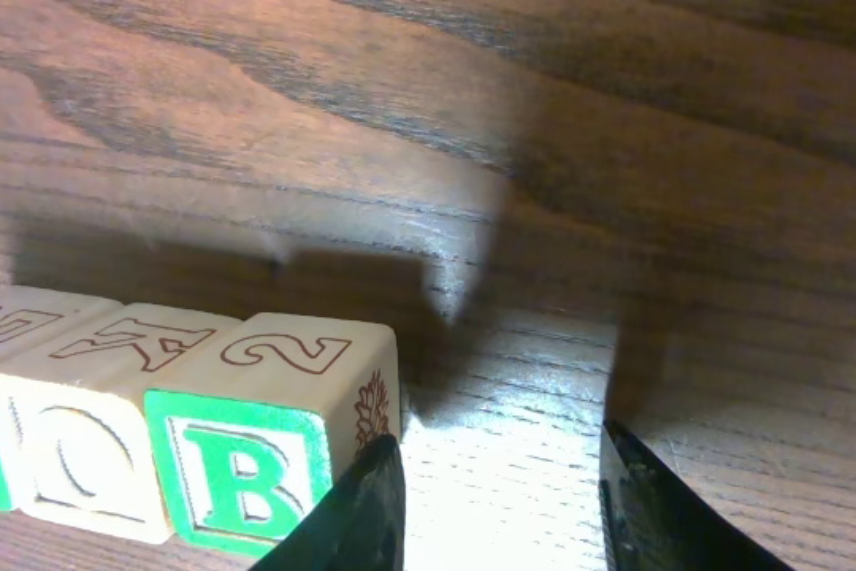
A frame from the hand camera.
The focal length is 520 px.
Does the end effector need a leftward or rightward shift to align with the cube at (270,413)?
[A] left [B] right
[A]
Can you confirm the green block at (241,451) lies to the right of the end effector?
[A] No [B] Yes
[A]
